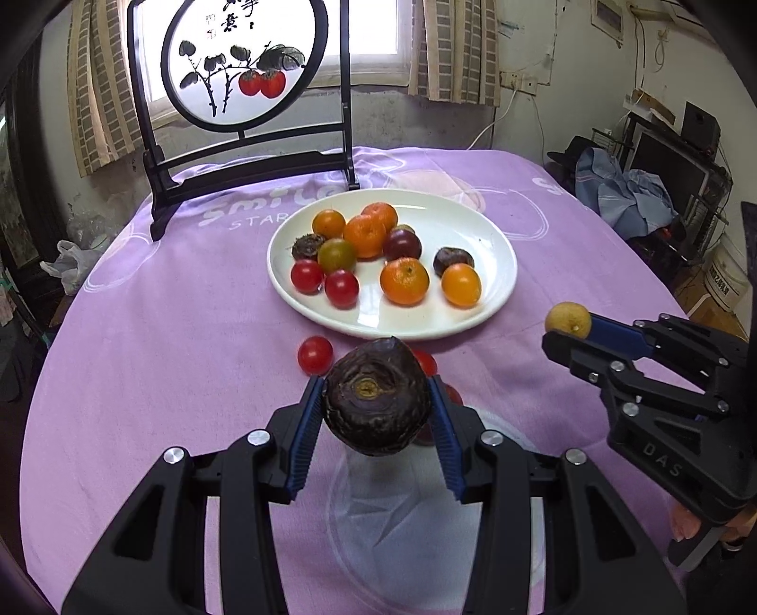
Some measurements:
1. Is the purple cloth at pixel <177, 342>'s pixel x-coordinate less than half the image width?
yes
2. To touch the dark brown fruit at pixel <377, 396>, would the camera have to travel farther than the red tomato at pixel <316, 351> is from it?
no
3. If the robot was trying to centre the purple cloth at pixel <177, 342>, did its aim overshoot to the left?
no
